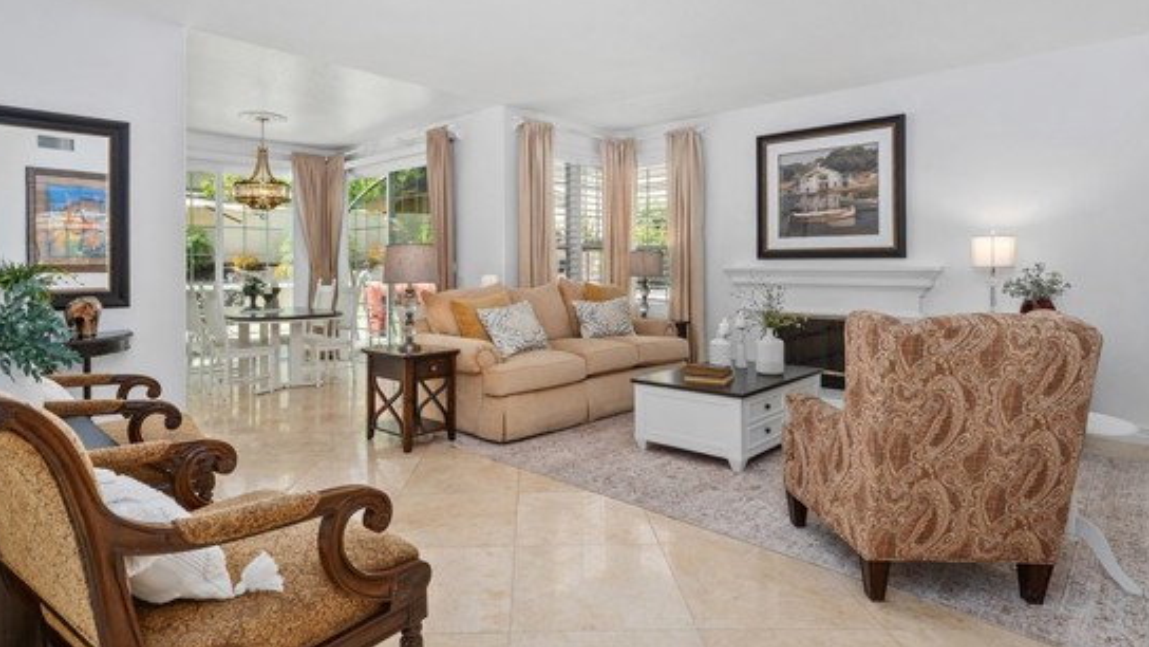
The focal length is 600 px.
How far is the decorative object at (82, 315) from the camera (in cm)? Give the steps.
Opposite edges: (84, 296), (84, 340)
Physical size: about 24.7 cm
Size in pixels = 340 - 296 = 44 px
Depth = focal length * physical size / size in pixels = 600 * 24.7 / 44 = 336.8 cm
